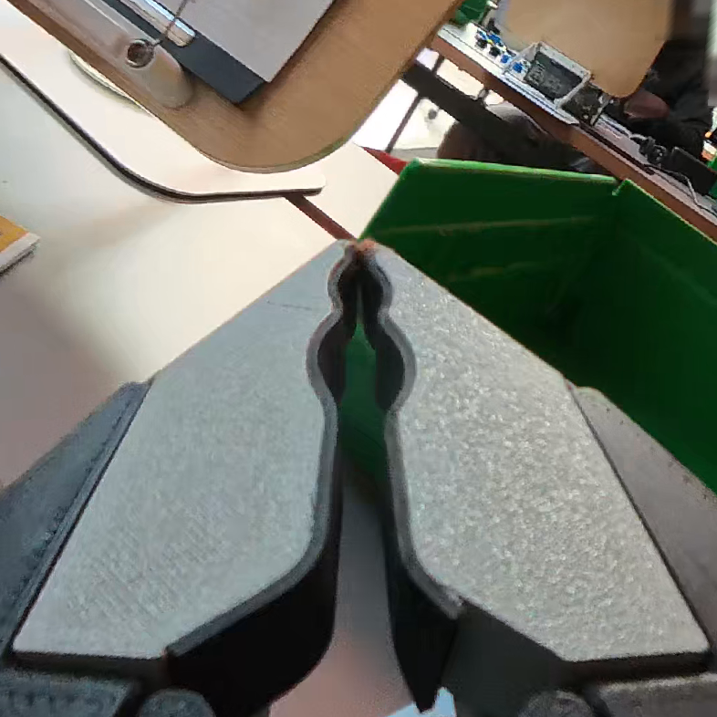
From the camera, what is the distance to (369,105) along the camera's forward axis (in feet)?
0.924

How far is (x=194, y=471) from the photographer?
8.4cm

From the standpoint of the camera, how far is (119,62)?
283mm

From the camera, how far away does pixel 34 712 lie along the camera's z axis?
0.203ft

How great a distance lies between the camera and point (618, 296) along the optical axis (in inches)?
17.92

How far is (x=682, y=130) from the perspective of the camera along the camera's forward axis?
6.405 feet

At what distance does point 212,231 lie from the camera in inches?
13.76
